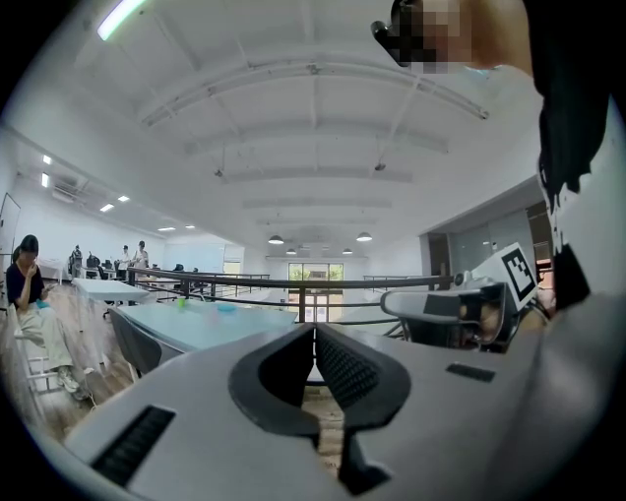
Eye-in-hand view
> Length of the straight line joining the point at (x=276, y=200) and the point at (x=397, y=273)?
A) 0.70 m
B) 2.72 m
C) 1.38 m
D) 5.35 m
D
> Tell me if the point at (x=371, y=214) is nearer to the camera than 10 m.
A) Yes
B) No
A
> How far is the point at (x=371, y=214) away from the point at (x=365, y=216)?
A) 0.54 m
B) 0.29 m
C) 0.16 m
B
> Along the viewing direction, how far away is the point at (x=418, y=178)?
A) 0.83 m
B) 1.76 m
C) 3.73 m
C
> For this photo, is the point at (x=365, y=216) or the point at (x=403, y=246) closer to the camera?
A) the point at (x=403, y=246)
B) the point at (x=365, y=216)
A
